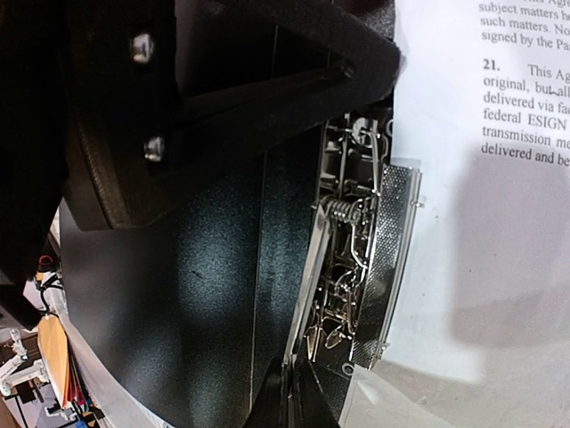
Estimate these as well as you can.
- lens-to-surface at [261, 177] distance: 0.10 m.
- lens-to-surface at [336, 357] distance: 0.10 m.
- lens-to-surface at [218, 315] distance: 0.12 m.
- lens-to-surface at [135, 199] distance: 0.06 m.
